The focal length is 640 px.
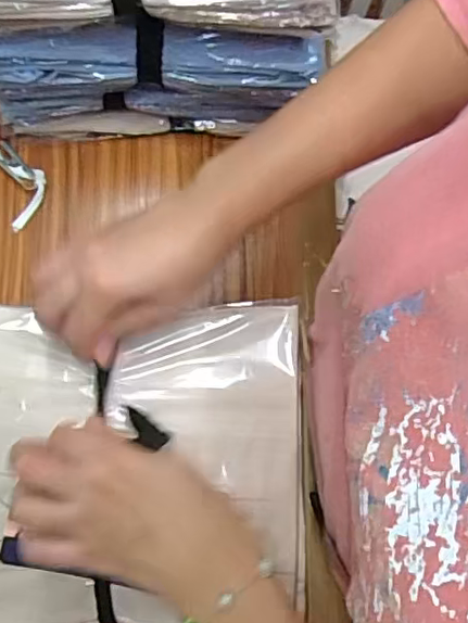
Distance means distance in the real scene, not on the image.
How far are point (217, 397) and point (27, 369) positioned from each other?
0.122 metres

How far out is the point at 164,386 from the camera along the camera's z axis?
399mm

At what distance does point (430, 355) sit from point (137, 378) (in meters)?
0.215

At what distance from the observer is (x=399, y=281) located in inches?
9.59

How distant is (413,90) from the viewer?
1.186 feet

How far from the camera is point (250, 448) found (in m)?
0.397

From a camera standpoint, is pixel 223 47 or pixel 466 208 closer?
pixel 466 208

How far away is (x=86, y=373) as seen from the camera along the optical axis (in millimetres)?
401

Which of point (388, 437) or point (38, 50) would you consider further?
point (38, 50)

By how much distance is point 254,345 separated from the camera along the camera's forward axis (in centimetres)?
41.3

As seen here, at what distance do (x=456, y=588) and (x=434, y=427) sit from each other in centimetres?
5.4

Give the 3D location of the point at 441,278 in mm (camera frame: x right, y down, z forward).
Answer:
(72, -11, 227)

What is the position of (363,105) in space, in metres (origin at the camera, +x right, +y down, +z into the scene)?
(0.072, -0.116, 0.366)

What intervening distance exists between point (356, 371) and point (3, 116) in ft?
1.252

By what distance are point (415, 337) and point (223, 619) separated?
0.565ft

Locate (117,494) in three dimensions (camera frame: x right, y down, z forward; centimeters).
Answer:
(-6.1, 9.6, 32.9)

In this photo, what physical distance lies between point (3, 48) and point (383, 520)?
39.1 centimetres

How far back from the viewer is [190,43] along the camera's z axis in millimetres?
448

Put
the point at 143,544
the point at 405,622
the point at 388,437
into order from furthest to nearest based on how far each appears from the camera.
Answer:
the point at 143,544
the point at 388,437
the point at 405,622

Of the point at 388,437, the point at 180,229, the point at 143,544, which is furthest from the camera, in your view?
the point at 180,229

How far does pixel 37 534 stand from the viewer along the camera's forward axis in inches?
12.90

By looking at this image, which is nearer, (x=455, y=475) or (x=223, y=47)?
(x=455, y=475)

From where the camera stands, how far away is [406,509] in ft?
0.752
